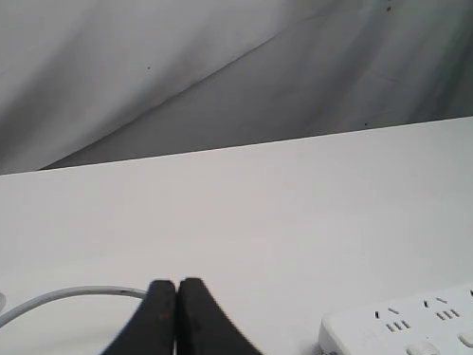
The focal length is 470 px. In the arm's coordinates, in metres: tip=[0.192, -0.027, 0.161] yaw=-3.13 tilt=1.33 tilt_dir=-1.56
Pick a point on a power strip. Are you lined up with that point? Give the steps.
Power strip: pixel (408, 348)
Spot straight below the gripper: below the picture
Gap right in the picture ≈ 0.153 m
Gap up in the picture ≈ 0.127 m
Picture right, in the arm's axes = (cos(yaw), sin(yaw)) = (cos(-3.13), sin(-3.13)) = (-1.000, -0.012)
Picture up, in the arm's axes = (-sin(yaw), cos(yaw)) = (0.012, -1.000)
Move = gap right × picture right + gap up × picture up = 0.153 × (-1.000, -0.012) + 0.127 × (0.012, -1.000) = (-0.151, -0.129) m
Goal = tip + move = (0.192, -0.027) + (-0.151, -0.129) = (0.041, -0.156) m
Length of the move = √((-0.151)² + (-0.129)²) = 0.199 m
Lined up (within 0.02 m)? 0.199 ≥ 0.02, so no
